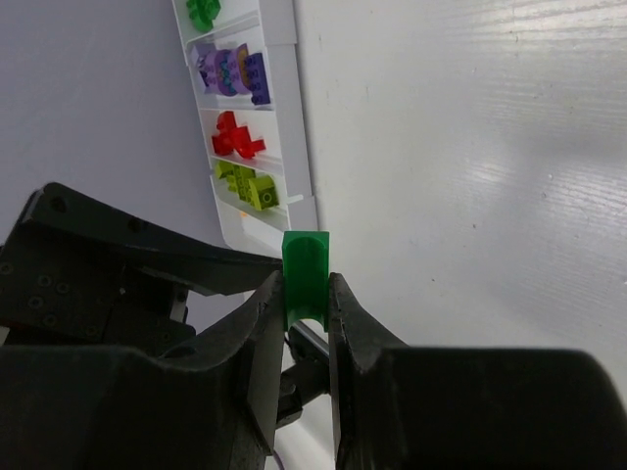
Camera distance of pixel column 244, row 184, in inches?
Roughly 24.2 inches.
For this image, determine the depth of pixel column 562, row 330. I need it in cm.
Roughly 28.2 centimeters.
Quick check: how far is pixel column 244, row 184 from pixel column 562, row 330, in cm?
Roughly 47.2 centimeters.
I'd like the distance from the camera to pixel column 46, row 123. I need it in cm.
Roughly 56.4 centimeters.
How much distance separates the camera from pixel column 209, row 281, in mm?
Roughly 199 millimeters.
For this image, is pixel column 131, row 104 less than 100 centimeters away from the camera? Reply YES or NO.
YES.
